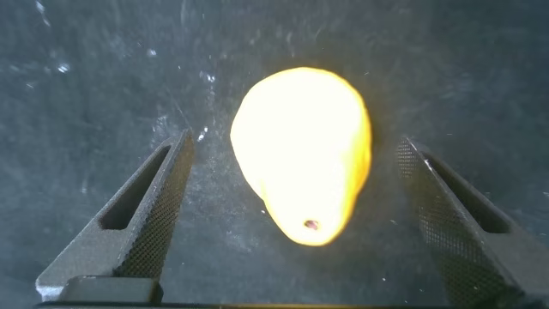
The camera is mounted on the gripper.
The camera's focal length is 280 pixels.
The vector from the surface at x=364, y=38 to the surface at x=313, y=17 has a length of 29 millimeters.
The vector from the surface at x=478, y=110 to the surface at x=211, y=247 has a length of 191 millimeters.
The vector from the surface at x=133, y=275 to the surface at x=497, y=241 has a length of 99 millimeters.
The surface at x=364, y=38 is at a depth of 145 millimeters.
